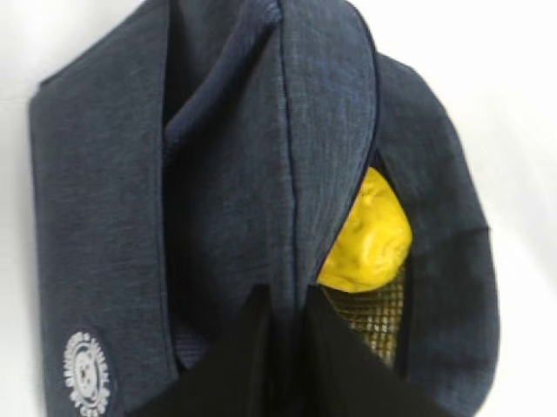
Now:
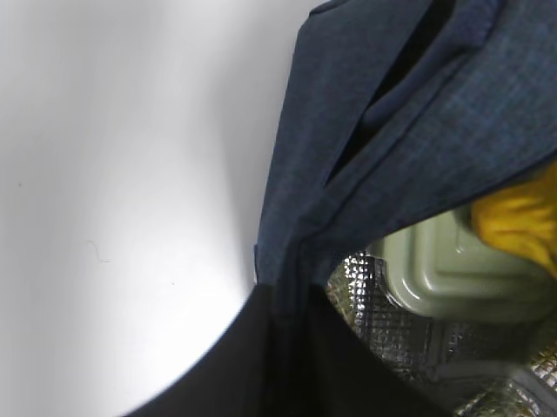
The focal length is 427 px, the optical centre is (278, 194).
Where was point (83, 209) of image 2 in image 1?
out of view
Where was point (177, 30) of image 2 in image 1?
out of view
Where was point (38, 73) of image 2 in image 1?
out of view
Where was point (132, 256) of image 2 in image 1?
out of view
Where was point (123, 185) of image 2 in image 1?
out of view
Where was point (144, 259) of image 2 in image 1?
out of view
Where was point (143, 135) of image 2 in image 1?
out of view
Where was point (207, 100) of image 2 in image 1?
out of view
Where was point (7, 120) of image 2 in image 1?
out of view
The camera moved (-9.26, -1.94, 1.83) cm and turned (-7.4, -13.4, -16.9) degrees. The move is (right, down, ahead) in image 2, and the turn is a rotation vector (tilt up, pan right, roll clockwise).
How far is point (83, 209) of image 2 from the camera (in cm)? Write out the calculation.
In image 1: out of view, so can't triangulate
Estimated depth: about 23.7 cm
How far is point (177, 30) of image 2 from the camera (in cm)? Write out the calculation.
In image 1: out of view, so can't triangulate
Estimated depth: about 24.6 cm
